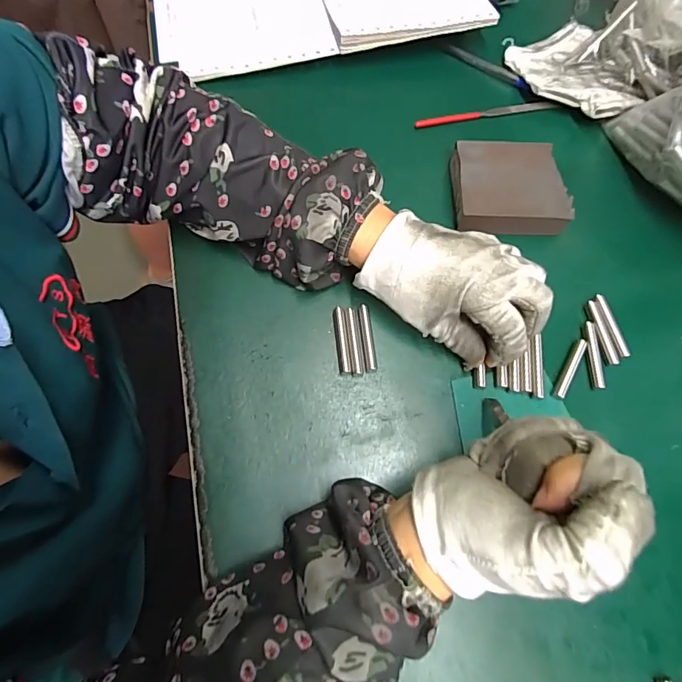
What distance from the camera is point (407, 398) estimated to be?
29.3 cm

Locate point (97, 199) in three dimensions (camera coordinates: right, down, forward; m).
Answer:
(-0.155, -0.090, 0.278)

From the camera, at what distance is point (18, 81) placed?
0.711 feet

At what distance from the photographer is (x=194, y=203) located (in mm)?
284

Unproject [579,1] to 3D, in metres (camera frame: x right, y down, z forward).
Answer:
(0.230, -0.329, 0.421)

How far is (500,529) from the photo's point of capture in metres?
0.164

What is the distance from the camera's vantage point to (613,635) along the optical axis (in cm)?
25.1

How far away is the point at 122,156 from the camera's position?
0.266 m

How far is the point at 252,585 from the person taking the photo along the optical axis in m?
0.227

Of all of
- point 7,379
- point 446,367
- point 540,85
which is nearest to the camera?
point 7,379

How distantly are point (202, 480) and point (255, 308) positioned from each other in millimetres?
120

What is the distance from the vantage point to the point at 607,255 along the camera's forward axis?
0.407 metres

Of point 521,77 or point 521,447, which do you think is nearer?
point 521,447

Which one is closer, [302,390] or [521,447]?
[521,447]

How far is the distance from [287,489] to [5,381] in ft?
0.516

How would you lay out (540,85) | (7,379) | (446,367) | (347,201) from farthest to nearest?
(540,85), (446,367), (347,201), (7,379)

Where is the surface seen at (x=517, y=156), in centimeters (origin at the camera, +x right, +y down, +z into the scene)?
(13.7, -14.3, 33.7)

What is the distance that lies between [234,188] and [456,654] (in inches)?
12.10

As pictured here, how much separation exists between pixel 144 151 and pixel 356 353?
18.7 cm

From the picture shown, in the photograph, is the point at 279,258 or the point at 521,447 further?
the point at 279,258

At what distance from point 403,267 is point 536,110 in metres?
0.238

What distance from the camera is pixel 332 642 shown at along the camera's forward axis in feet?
0.572

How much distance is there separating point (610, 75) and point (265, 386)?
1.317ft
